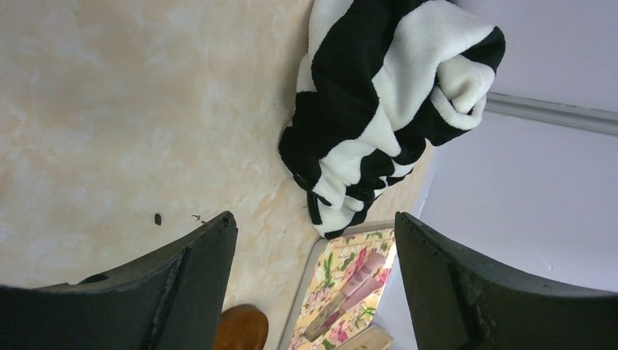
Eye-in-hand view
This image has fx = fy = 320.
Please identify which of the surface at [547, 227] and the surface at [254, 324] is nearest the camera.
The surface at [254, 324].
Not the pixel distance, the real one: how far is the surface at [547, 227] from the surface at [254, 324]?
About 535 millimetres.
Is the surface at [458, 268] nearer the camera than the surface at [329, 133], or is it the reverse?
The surface at [458, 268].
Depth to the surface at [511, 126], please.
About 591 millimetres.
